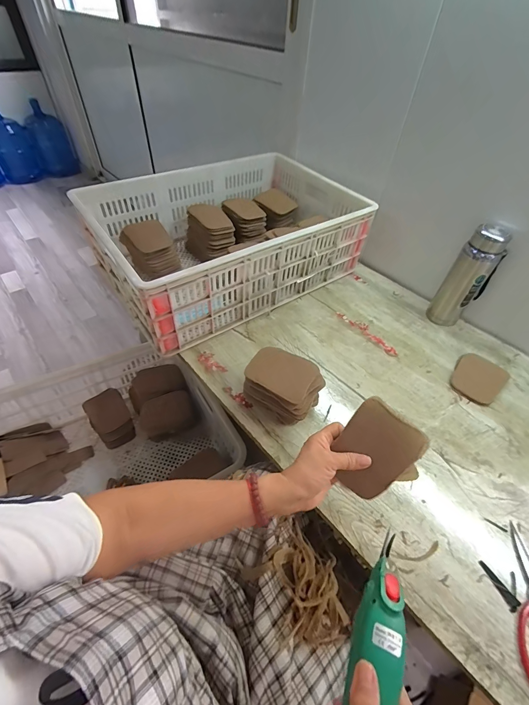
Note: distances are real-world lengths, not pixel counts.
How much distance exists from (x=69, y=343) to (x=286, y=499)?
59.10 inches

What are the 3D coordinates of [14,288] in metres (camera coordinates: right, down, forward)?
(-1.466, -0.378, 1.823)

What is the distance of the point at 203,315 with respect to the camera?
2.076ft

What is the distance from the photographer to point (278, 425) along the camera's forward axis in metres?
0.555

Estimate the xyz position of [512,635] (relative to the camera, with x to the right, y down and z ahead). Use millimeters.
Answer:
(309, 353, 387)

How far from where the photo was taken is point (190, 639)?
1.108ft

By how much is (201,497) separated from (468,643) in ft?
1.220

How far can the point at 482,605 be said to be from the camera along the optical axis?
0.404m

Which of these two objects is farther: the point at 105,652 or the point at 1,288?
the point at 1,288

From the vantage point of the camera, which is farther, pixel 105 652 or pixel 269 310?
pixel 269 310

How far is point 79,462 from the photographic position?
0.830 m

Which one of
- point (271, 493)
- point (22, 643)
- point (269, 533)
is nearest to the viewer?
point (22, 643)

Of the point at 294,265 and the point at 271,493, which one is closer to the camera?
the point at 271,493

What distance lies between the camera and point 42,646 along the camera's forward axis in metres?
0.164

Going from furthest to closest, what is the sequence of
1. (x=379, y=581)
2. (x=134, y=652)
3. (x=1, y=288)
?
(x=1, y=288)
(x=379, y=581)
(x=134, y=652)

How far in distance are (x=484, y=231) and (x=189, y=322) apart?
62.0 cm

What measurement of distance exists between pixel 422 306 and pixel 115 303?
1509 millimetres

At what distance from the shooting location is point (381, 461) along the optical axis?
393 mm

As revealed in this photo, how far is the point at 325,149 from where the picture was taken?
94.4 cm

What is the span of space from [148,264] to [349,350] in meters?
0.534

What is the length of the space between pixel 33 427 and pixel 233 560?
0.701 metres

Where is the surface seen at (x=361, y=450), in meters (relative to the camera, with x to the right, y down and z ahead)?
(0.125, 0.127, 0.403)

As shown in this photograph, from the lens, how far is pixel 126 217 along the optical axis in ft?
2.716
